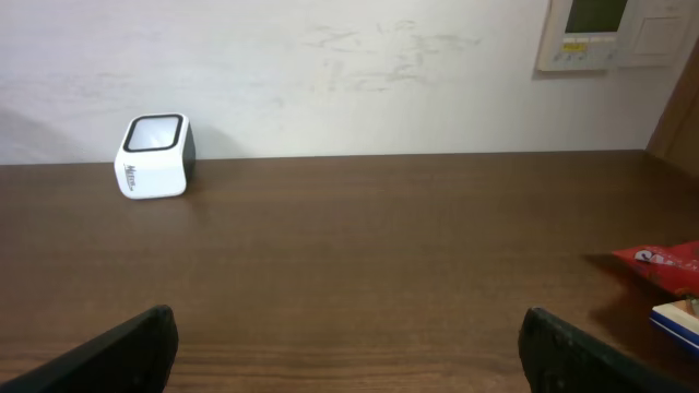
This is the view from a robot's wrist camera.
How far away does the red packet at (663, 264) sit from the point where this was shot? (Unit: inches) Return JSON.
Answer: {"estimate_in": 12.7}
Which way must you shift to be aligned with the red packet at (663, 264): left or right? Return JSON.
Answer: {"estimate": "right"}
